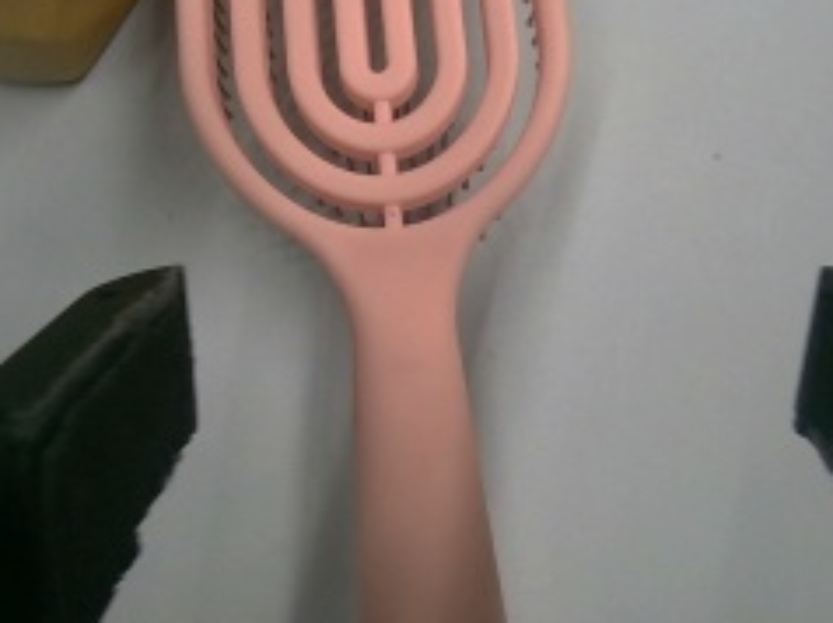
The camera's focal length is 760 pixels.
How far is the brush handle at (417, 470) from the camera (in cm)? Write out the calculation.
Physical span ≈ 2.1 cm
Edges: (358, 473), (477, 468)
Span in pixels = sqrt((477 - 358)^2 + (473 - 468)^2) = 119 px
Distance = focal length * physical span / span in pixels = 760 * 2.1 / 119 = 13.4 cm
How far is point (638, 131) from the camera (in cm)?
18.4
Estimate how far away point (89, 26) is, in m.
0.158
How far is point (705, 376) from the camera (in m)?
0.173
